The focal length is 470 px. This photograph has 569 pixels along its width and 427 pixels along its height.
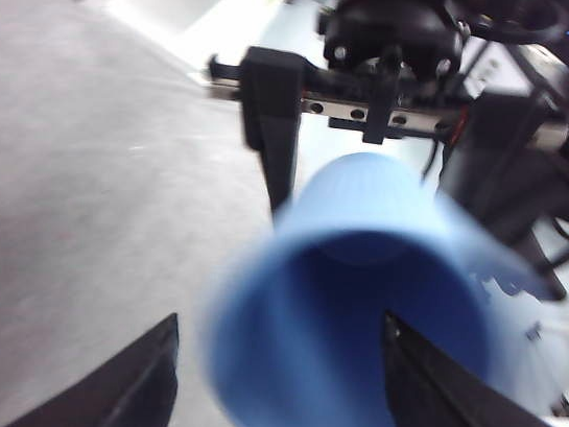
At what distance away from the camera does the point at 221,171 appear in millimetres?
733

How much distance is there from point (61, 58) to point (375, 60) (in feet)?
2.04

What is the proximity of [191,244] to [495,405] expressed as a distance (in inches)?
21.01

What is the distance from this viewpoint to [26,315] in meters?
0.42

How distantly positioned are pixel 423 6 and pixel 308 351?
170 mm

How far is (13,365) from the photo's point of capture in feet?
1.29

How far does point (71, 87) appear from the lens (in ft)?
2.20

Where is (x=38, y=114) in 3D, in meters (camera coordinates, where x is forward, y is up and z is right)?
(0.600, 0.125, -0.310)

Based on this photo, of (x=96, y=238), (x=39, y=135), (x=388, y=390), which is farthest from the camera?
(x=39, y=135)

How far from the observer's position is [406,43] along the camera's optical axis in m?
0.22

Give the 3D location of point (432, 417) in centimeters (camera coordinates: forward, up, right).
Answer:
(9.1, -3.9, 2.8)

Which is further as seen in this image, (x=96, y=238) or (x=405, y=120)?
(x=96, y=238)

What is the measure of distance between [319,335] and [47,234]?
409 millimetres

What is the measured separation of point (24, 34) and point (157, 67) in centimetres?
21.1

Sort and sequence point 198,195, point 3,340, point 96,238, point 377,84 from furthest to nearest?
point 198,195, point 96,238, point 3,340, point 377,84

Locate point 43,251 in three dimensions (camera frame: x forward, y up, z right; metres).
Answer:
(0.477, -0.038, -0.242)

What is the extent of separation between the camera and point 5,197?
494mm

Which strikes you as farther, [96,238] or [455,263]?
[96,238]

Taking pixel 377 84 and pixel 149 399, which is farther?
pixel 377 84

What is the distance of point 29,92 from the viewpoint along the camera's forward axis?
2.027 feet

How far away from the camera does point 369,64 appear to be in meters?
0.23

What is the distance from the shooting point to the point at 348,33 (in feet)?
0.74

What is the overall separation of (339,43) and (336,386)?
0.511 feet
